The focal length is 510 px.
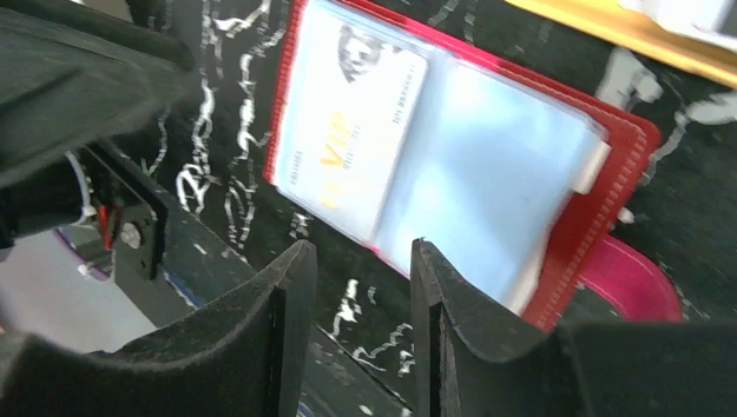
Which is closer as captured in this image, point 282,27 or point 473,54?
point 473,54

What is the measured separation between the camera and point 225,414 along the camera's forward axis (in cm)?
7.0

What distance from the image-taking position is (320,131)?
8.89 inches

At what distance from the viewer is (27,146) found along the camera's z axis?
18.3cm

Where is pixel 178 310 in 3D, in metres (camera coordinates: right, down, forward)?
(-0.138, 0.074, 0.378)

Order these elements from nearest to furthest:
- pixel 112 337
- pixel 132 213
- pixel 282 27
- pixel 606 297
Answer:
pixel 606 297, pixel 282 27, pixel 132 213, pixel 112 337

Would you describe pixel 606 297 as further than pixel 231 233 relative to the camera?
No

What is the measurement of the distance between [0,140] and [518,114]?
179 millimetres

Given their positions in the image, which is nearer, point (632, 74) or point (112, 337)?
point (632, 74)

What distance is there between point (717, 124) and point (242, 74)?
0.699ft

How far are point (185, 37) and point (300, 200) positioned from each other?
0.12 m

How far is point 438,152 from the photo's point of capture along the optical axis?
196 mm

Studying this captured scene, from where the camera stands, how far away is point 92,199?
39.1 cm

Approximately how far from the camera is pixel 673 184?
6.24 inches

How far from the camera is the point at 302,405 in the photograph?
0.32 meters

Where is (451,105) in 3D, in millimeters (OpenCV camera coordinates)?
(31, -38, 187)

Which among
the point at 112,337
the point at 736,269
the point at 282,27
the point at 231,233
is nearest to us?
the point at 736,269

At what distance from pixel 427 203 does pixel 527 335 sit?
0.13 metres

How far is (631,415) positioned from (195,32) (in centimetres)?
29.5

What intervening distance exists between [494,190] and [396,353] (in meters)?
0.11

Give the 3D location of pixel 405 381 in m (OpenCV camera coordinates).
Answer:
(0.019, 0.086, 0.258)

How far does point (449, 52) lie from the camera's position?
0.609ft

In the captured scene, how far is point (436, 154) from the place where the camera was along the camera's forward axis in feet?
0.64
